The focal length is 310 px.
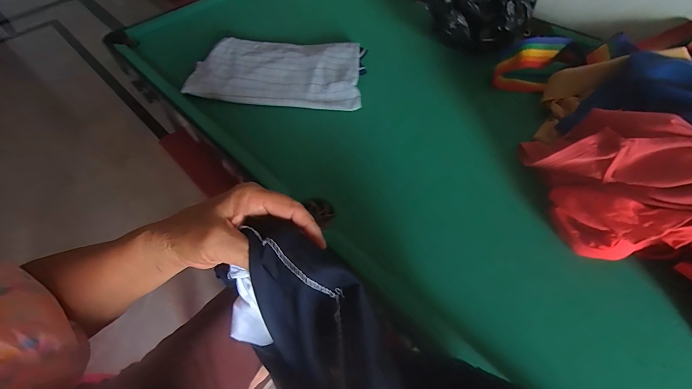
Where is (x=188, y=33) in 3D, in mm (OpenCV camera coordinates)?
(-412, -421, 809)

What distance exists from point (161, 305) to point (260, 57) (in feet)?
3.150

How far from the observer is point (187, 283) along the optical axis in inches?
43.68

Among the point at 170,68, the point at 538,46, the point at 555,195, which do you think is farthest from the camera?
the point at 170,68

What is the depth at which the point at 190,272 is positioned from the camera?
1.091 meters

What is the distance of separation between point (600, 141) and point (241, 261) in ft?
1.357

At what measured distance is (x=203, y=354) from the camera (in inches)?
18.28

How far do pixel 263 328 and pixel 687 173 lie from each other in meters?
0.459

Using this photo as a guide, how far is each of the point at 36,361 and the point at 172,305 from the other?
1.013 metres

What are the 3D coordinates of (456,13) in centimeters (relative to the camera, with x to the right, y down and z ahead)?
(18.4, -30.1, 51.4)

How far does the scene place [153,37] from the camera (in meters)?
0.751

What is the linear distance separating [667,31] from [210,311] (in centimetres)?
90.8

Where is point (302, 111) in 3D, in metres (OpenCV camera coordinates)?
(-0.076, -0.147, 0.546)

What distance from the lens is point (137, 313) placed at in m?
1.082

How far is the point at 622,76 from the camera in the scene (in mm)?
428

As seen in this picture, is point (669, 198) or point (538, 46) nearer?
point (669, 198)

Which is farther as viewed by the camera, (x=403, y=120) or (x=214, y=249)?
(x=403, y=120)

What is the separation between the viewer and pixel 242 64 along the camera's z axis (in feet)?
1.911

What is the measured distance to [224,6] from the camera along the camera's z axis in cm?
79.5

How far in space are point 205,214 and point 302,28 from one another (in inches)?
38.69

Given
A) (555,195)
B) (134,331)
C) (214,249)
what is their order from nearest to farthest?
(214,249) → (555,195) → (134,331)

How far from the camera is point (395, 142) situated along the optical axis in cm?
54.5

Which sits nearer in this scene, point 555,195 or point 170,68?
point 555,195
